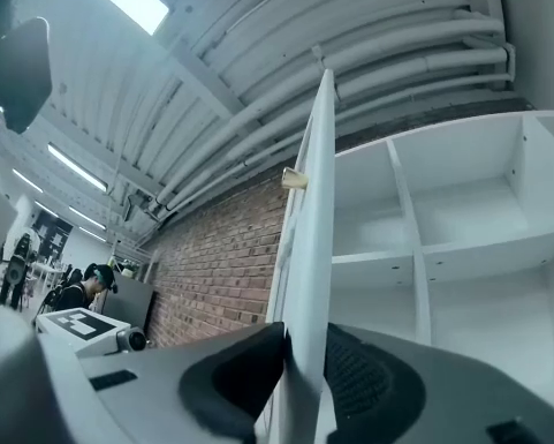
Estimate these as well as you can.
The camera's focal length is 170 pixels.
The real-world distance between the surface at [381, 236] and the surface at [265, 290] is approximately 55.4 cm.
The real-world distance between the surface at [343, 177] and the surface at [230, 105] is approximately 114.5 cm.
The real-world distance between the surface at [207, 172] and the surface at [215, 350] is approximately 161.7 cm.
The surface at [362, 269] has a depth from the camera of 30.1 cm.
